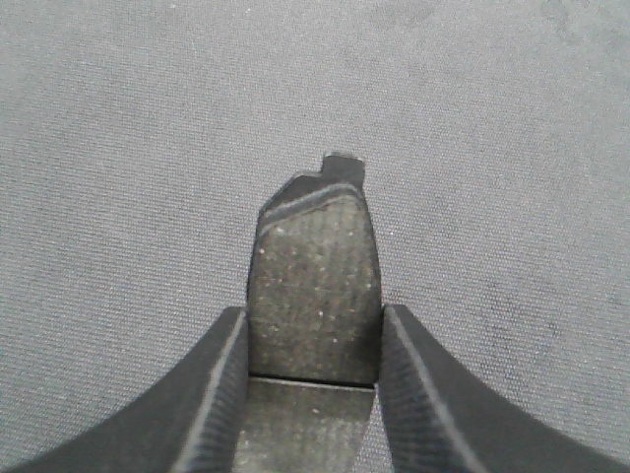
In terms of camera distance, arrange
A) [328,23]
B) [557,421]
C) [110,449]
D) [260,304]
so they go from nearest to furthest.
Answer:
[110,449]
[260,304]
[557,421]
[328,23]

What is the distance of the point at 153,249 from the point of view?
0.911 feet

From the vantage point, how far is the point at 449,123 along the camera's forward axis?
309 millimetres

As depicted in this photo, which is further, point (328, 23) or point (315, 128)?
point (328, 23)

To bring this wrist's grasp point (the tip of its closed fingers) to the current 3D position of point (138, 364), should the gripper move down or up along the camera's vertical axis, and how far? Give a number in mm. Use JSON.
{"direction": "down", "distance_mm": 45}

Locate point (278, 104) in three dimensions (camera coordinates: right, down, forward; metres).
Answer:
(-0.023, -0.075, 0.317)

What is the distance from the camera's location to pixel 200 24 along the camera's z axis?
34.7 centimetres

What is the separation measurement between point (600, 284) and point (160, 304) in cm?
24.0

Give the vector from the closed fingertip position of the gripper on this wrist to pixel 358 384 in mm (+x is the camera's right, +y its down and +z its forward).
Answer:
(11, 11, 2)

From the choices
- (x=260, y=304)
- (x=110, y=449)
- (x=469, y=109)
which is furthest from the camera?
(x=469, y=109)

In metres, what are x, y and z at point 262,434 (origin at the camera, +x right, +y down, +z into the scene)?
(-0.013, 0.054, 0.123)

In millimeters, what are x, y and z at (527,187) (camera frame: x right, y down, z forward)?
(127, -19, 291)

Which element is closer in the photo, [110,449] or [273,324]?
[110,449]

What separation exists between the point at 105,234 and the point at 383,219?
16.0 centimetres

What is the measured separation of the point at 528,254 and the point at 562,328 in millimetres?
42

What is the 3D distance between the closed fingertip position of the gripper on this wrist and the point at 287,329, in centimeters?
0.7

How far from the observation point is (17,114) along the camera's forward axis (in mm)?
317

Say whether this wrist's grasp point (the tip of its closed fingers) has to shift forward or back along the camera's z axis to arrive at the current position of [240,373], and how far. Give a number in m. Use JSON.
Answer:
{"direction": "back", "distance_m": 0.018}

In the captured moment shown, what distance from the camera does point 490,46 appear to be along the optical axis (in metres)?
0.34

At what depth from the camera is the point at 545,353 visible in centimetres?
25.4

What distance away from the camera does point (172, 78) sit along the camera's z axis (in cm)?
32.7

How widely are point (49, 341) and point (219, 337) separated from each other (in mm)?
205

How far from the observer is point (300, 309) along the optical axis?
0.388 ft

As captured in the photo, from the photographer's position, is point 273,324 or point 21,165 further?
point 21,165

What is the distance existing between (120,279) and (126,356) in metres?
0.04

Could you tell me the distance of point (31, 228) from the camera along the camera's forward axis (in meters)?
0.28

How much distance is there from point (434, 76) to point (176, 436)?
0.997 ft
